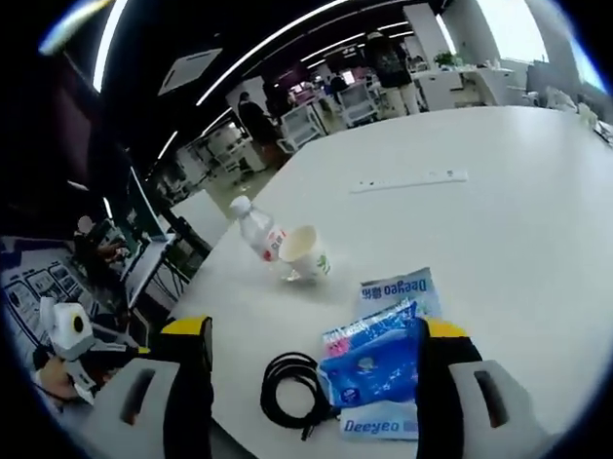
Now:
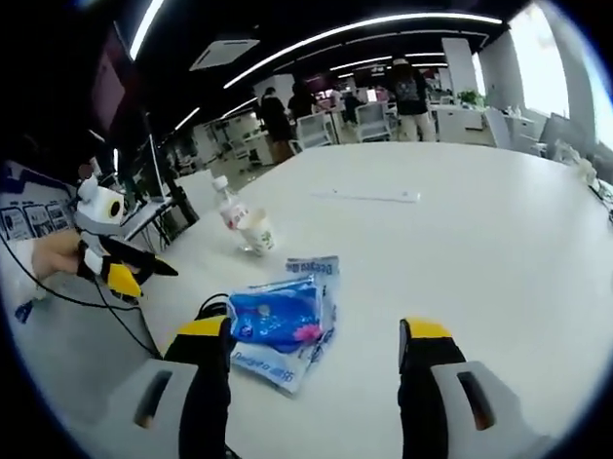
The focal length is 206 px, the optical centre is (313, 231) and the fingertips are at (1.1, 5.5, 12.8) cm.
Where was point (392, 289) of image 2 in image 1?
[494, 288]
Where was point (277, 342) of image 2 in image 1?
[399, 393]
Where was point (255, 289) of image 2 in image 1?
[335, 335]
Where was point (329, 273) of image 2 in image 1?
[424, 289]
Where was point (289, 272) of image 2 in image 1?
[369, 300]
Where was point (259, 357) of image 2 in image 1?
[379, 417]
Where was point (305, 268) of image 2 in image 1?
[390, 291]
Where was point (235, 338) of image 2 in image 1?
[338, 407]
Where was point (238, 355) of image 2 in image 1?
[350, 424]
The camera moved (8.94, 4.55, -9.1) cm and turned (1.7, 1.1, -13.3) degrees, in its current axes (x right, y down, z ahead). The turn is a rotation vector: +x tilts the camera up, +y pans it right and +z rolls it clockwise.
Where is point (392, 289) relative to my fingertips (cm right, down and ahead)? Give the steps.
In image 1: (494, 288)
Lens distortion: too large to triangulate
Depth by eye ≈ 27.8 cm
Right of the camera ≈ 11.6 cm
Down from the camera ≈ 8.6 cm
From the fingertips = (right, down, depth) - fingertips = (11.6, 8.6, 27.8) - (1.1, 5.5, 12.8) = (10.5, 3.1, 15.0) cm
If I closed now, would that point be between the fingertips? no
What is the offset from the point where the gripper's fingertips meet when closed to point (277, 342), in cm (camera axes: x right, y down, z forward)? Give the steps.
In image 1: (399, 393)
Lens distortion: too large to triangulate
Depth by eye ≈ 23.9 cm
Right of the camera ≈ -4.7 cm
Down from the camera ≈ 14.6 cm
From the fingertips = (right, down, depth) - fingertips = (-4.7, 14.6, 23.9) - (1.1, 5.5, 12.8) = (-5.8, 9.1, 11.1) cm
If I closed now, would that point be between the fingertips? no
